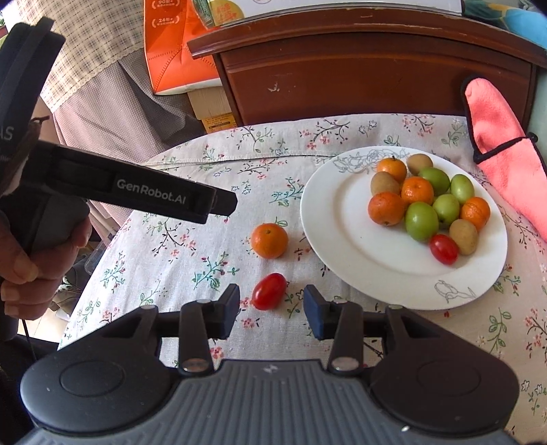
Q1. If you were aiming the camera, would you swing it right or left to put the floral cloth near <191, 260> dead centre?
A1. left

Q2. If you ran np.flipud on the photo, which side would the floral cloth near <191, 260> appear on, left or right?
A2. left

